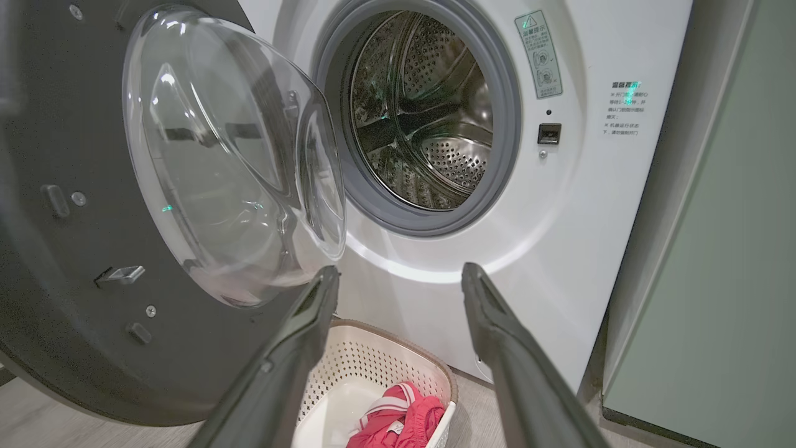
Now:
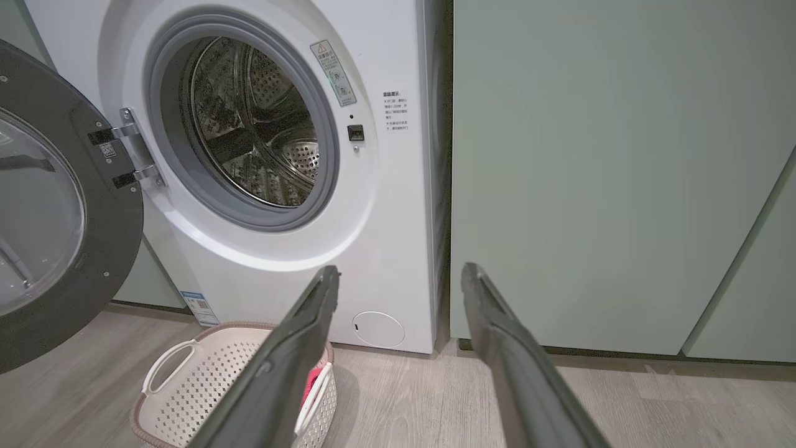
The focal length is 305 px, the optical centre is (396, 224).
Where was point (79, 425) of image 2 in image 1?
hidden
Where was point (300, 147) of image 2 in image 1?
[441, 143]
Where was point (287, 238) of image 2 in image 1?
[430, 245]
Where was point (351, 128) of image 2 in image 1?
[543, 127]
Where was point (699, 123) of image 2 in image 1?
out of view
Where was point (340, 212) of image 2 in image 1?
[498, 227]
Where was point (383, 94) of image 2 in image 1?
[612, 85]
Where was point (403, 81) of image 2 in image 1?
[651, 67]
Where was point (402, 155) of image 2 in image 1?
[615, 170]
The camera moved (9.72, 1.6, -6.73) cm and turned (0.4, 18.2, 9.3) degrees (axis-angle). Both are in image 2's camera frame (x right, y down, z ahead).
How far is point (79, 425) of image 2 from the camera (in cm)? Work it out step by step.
Match in image 1: hidden, so can't triangulate
Depth by eye ≈ 59.7 cm
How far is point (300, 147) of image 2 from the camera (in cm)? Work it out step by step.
Match in image 1: (441, 143)
Lens distortion: small
Without the rotation = (441, 143) rotated by (-0.4, -18.2, -9.3) degrees = (330, 146)
Disparity in x = 330 - 300 = 30 px
Pixels from centre = 330 - 396 = -66 px
Depth = (focal length * move right - pixels from centre * move ahead) / disparity = (305 * 9.72 - (-66) * (-6.73)) / 30 = (2964.6 - 444.18) / 30 = 2520.42 / 30 = 84.0 cm
